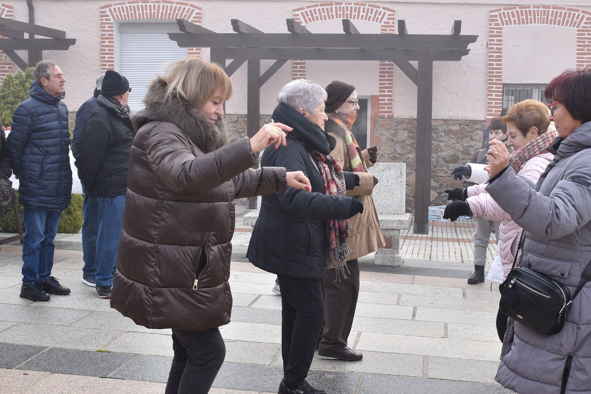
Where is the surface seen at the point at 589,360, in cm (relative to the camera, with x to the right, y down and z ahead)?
(103, 57, 238)

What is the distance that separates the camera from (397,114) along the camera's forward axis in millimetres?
14320

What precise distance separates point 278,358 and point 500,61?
36.0ft

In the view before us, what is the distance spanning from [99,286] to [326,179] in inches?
121

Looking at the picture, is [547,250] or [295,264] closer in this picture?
[547,250]

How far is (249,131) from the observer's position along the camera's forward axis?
13695 millimetres

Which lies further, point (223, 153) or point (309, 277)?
point (309, 277)

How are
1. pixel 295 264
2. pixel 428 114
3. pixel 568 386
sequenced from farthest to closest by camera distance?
1. pixel 428 114
2. pixel 295 264
3. pixel 568 386

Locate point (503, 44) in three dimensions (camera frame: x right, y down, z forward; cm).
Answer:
(418, -307, 1394)

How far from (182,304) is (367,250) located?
7.36ft

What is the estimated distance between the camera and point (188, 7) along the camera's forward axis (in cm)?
1488

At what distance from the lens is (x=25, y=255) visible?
232 inches

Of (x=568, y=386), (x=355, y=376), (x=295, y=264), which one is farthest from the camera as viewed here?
(x=355, y=376)

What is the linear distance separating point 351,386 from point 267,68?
1133cm

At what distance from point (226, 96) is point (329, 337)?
86.9 inches

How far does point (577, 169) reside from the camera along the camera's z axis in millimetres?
2373

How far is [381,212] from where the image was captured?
842cm

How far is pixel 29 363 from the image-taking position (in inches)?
170

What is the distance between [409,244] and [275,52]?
521 centimetres

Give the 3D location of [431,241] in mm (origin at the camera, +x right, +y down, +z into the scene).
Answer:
(2163, 708, 10970)

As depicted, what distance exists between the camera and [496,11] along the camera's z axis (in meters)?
13.9

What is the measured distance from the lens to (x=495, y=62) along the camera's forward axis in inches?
549
